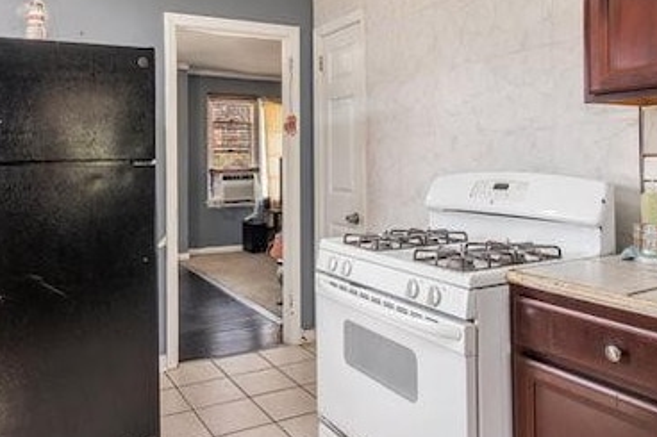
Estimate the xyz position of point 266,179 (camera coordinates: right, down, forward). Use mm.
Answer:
(-818, -524, 7393)

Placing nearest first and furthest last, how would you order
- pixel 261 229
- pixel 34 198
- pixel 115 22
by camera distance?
pixel 34 198 → pixel 115 22 → pixel 261 229

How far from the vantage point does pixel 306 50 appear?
143 inches

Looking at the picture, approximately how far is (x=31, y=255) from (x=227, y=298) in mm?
3035

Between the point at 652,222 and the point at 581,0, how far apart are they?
81 cm

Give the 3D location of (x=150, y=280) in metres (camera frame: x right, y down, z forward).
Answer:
(-0.71, 0.25, 2.26)

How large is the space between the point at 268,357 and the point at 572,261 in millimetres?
2194

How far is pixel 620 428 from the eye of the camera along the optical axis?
1393mm

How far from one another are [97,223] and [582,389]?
5.55 ft

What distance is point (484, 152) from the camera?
2.49 metres

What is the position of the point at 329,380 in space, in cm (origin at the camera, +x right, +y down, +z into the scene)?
(0, 59, 216)

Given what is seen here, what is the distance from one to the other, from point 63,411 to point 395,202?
1.82m

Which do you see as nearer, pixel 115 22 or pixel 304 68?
pixel 115 22

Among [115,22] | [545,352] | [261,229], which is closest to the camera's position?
[545,352]

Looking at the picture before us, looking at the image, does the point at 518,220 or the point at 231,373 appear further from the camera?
the point at 231,373

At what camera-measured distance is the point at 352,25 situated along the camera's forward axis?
10.8 feet

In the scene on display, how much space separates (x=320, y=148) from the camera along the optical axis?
3.64 metres

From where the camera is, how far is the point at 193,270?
20.5 feet

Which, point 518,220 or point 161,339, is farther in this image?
point 161,339

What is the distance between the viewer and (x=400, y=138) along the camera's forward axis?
2968mm

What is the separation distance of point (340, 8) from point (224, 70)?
12.5 feet

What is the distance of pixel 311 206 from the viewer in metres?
3.72

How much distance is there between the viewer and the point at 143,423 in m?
2.32
